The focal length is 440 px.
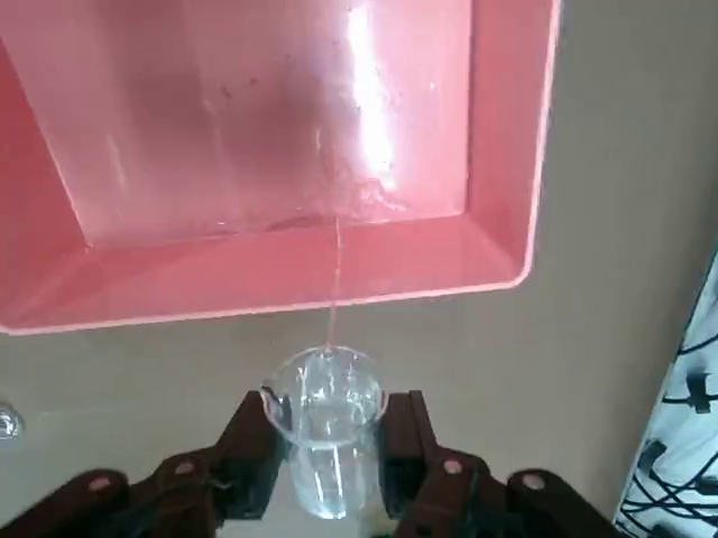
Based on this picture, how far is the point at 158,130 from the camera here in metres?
0.30

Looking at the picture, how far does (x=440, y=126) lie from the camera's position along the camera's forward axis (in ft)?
1.03

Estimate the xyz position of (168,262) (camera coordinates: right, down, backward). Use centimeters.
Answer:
(-14.1, -0.8, -31.6)

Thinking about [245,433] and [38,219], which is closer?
[245,433]

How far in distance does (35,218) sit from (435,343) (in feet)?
1.08

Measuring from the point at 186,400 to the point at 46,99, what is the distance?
0.918 ft

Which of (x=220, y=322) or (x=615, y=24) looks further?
(x=220, y=322)

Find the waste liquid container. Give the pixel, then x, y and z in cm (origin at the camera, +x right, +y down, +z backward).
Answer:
[494, 135], at (8.4, -8.9, -27.8)

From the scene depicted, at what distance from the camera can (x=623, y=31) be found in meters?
0.29

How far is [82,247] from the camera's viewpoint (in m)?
0.33

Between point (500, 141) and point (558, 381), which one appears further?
point (558, 381)

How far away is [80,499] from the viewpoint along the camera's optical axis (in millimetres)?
87

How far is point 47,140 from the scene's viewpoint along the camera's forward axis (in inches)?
11.79

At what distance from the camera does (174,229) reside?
33.6cm

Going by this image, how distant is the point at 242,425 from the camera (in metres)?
0.12

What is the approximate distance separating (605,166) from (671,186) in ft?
0.21

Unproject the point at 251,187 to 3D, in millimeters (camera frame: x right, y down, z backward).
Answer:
(-83, -64, -325)

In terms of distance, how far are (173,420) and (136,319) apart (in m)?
0.22
